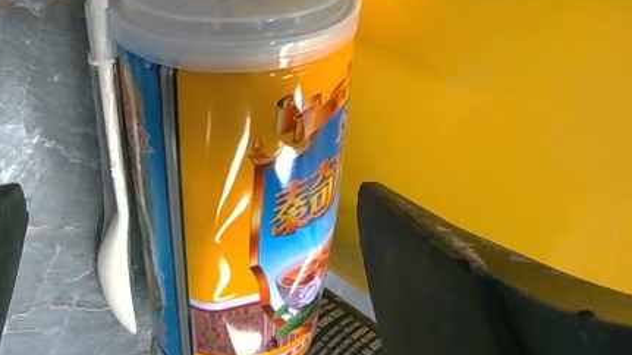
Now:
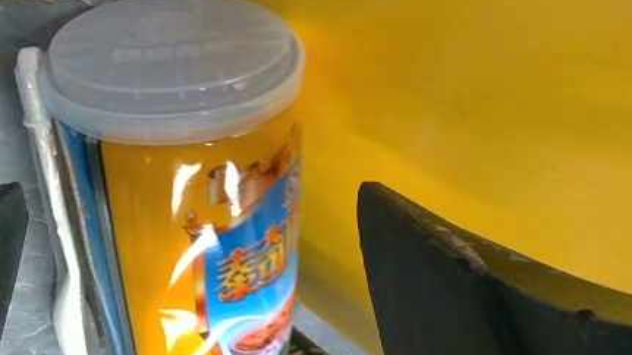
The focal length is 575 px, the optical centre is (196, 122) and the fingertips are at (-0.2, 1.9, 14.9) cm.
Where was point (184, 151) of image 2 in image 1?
[257, 79]
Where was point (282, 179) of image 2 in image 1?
[337, 114]
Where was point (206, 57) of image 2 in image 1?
out of view
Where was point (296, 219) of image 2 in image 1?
[343, 157]
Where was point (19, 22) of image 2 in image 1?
out of view
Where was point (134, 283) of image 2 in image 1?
[194, 214]
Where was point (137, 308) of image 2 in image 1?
[194, 240]
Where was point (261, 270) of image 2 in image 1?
[312, 204]
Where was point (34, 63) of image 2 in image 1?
[105, 1]
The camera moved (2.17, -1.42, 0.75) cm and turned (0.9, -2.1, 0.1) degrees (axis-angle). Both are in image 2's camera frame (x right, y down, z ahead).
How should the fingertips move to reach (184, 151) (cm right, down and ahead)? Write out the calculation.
Same point in image 1: (257, 79)
Lens distortion: small
Without the rotation = (257, 79) rotated by (-0.9, 2.1, -0.1) degrees = (278, 88)
Parallax in x = 278 - 184 = 94 px
Pixels from centre = 278 - 196 = 82 px
Depth = (focal length * move right - pixels from centre * move ahead) / parallax = (575 * 2.17 - 82 * 0.75) / 94 = (1247.75 - 61.5) / 94 = 1186.25 / 94 = 12.6 cm
Right of the camera = (x - centre x) * depth / focal length = (184 - 196) * 12.6 / 575 = -0.3 cm
Down from the camera = (y - centre y) * depth / focal length = (151 - 122) * 12.6 / 575 = 0.6 cm
Offset = (right, down, depth) - fingertips = (-0.3, 0.6, 12.6) - (-0.2, 1.9, 14.9) = (-0.1, -1.3, -2.3) cm
Between the fingers? no
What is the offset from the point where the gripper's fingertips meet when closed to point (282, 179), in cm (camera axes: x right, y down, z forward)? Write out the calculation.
Same point in image 1: (337, 114)
Lens distortion: small
Without the rotation = (337, 114) rotated by (-0.9, 2.1, -0.1) degrees = (360, 123)
Parallax in x = 360 - 282 = 78 px
Pixels from centre = 360 - 196 = 164 px
Depth = (focal length * move right - pixels from centre * move ahead) / parallax = (575 * 2.17 - 164 * 0.75) / 78 = (1247.75 - 123) / 78 = 1124.75 / 78 = 14.4 cm
Right of the camera = (x - centre x) * depth / focal length = (282 - 196) * 14.4 / 575 = 2.2 cm
Down from the camera = (y - centre y) * depth / focal length = (179 - 122) * 14.4 / 575 = 1.4 cm
Offset = (right, down, depth) - fingertips = (2.2, 1.4, 14.4) - (-0.2, 1.9, 14.9) = (2.4, -0.5, -0.5) cm
Between the fingers? maybe
